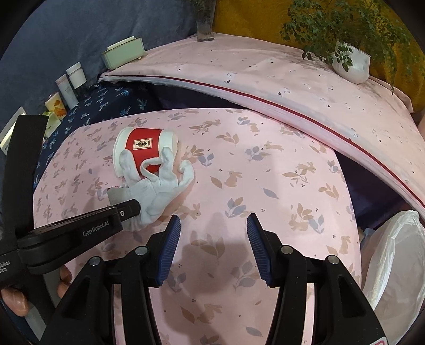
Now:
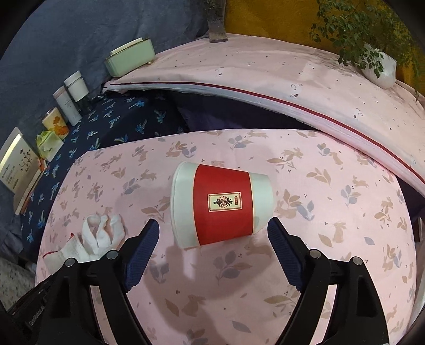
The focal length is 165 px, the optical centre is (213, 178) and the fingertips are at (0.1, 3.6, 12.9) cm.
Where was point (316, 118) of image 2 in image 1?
[243, 97]
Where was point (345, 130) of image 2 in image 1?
[269, 105]
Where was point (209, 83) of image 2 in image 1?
[170, 76]
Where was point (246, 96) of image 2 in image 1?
[193, 85]
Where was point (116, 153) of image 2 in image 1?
[98, 127]
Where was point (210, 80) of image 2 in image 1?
[171, 73]
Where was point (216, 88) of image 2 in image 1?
[174, 80]
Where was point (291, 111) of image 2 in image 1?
[223, 94]
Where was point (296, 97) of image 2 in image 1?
[228, 82]
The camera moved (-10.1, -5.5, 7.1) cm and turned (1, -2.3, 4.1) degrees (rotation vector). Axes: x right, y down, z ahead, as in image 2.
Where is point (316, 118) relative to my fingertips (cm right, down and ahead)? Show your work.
In image 1: (243, 97)
Lens distortion: too large to triangulate
Depth ≈ 20.0 cm
Right of the camera ≈ 15.5 cm
Down from the camera ≈ -9.0 cm
Offset = (right, down, depth) - fingertips = (15.5, -9.0, 20.0) - (0.1, 3.6, 12.9) = (15.4, -12.6, 7.1) cm
If I closed now, would that point be between the fingertips? no
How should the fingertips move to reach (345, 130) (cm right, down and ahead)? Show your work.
In image 1: (269, 105)
Lens distortion: too large to triangulate
Depth ≈ 17.8 cm
Right of the camera ≈ 19.6 cm
Down from the camera ≈ -7.2 cm
Offset = (right, down, depth) - fingertips = (19.6, -7.2, 17.8) - (0.1, 3.6, 12.9) = (19.5, -10.8, 4.9) cm
If I closed now, would that point be between the fingertips? no
